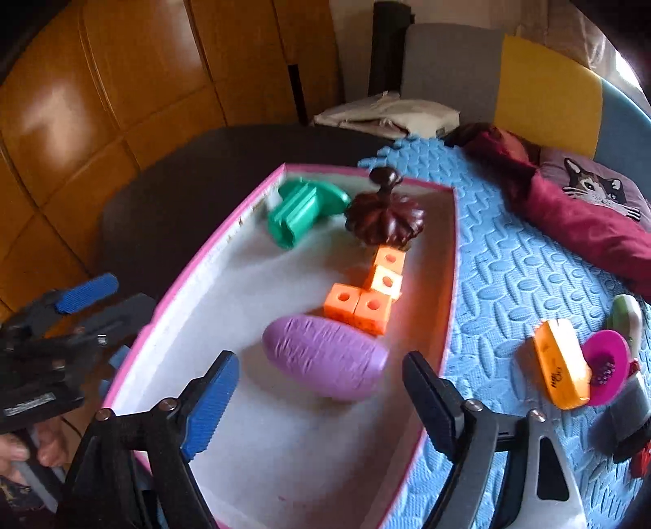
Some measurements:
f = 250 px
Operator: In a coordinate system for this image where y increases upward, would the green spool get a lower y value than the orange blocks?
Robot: no
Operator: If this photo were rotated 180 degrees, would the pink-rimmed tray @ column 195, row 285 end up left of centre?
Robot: no
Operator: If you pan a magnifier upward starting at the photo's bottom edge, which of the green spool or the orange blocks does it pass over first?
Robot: the orange blocks
